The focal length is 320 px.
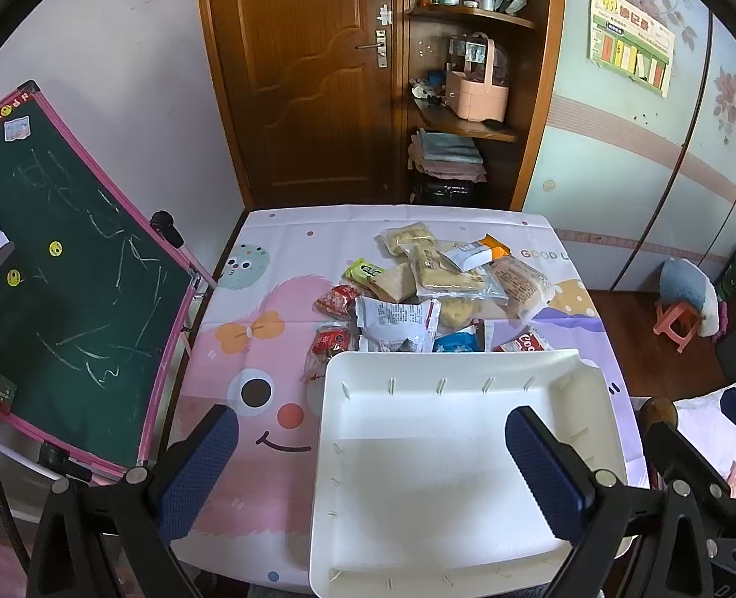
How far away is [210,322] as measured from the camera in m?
0.455

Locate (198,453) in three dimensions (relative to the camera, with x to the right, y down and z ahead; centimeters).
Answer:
(-4.9, 4.4, 7.5)

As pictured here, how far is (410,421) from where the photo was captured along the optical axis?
349 millimetres

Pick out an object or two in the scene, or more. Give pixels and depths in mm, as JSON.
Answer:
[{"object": "empty white tray", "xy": [452, 366], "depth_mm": 331}]

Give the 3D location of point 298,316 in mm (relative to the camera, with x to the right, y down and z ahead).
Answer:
(-102, 25, 458)

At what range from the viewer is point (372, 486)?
301 millimetres

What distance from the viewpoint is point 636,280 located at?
1.268 meters

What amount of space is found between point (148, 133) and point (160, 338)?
0.770m

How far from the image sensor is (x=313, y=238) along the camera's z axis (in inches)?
22.56

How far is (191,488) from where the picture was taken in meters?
0.068

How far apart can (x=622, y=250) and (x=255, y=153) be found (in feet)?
6.190

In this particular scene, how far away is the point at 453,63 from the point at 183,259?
1318mm

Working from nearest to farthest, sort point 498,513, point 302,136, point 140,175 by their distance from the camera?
point 498,513 < point 140,175 < point 302,136

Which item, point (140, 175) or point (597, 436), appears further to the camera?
point (140, 175)

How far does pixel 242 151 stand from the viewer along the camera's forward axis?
1.464 metres

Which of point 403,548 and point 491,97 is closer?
point 403,548

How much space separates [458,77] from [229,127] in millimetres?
1109

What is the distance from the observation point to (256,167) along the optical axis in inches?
60.91
